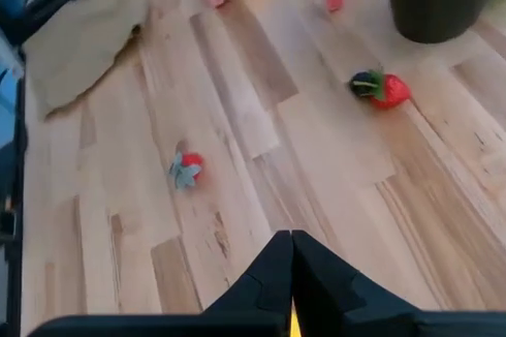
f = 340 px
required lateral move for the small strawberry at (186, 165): Left
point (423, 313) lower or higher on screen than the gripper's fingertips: Lower
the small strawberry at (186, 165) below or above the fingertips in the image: Above
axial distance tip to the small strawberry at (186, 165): 24.6 cm
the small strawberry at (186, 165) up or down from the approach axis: Down
